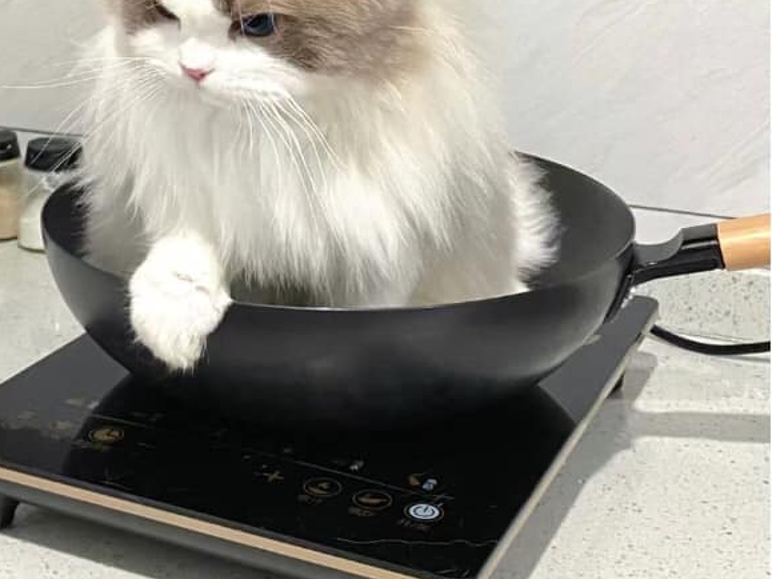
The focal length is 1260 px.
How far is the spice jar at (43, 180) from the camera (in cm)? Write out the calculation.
Endpoints: (54, 134), (37, 252)
Real span: about 14.5 cm
Span in the image = sqrt((54 - 37)^2 + (252 - 134)^2) = 119 px
Distance = focal length * real span / span in the image = 1260 * 14.5 / 119 = 153.5 cm
